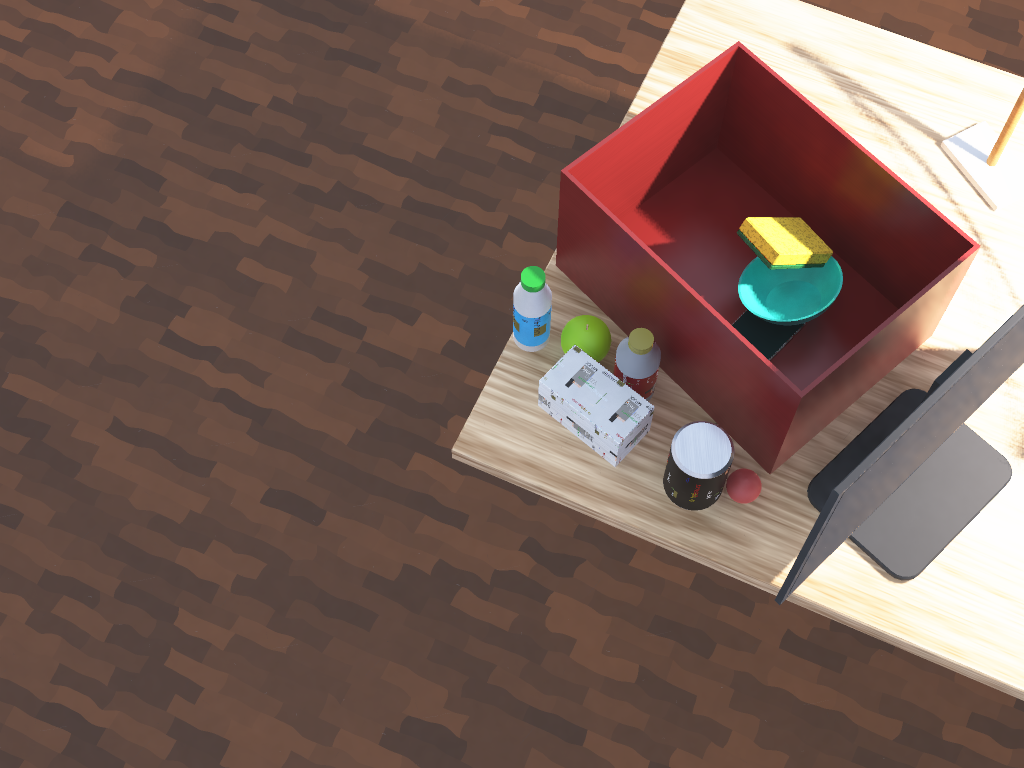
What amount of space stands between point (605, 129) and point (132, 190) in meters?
1.004

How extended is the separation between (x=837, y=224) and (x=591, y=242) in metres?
0.342

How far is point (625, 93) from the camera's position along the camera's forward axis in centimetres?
315.4

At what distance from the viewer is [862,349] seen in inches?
65.04

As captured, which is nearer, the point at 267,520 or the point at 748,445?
the point at 748,445

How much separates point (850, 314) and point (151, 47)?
6.264ft

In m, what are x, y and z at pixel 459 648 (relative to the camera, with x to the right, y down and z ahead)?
(-0.094, 0.474, 2.608)

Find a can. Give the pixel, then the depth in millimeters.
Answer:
(698, 465), 1695 millimeters

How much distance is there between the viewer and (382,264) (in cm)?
296.2

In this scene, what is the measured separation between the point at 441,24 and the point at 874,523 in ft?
6.091

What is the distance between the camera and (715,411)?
1.822 meters

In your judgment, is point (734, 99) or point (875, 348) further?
point (734, 99)

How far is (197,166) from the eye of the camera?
3.068 m

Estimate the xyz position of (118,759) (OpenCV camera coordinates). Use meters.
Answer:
(-0.681, 0.650, 2.520)

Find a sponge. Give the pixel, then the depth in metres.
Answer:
(784, 242), 1.818 metres

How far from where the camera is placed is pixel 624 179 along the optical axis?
6.172 ft

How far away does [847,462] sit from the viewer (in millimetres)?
1806

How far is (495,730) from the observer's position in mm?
2543

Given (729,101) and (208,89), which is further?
(208,89)
